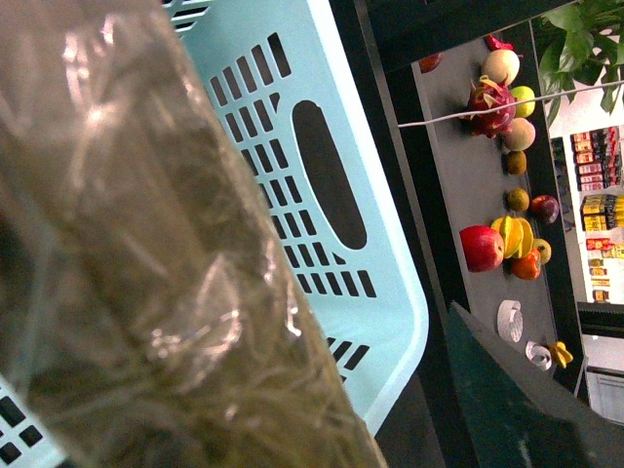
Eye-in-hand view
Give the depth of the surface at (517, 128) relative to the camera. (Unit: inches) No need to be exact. 40
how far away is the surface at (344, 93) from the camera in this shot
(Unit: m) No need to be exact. 0.23
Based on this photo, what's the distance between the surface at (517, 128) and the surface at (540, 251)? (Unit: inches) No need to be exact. 13
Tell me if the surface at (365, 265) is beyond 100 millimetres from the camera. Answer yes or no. yes
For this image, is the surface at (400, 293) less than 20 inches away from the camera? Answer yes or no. yes
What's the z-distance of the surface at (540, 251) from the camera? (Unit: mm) 1058
